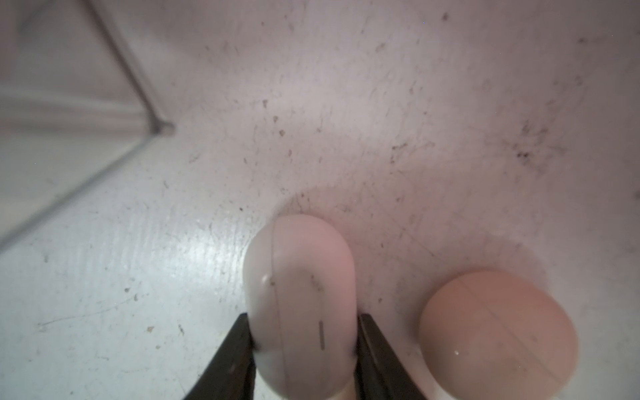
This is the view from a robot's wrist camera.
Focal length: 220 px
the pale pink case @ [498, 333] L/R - right
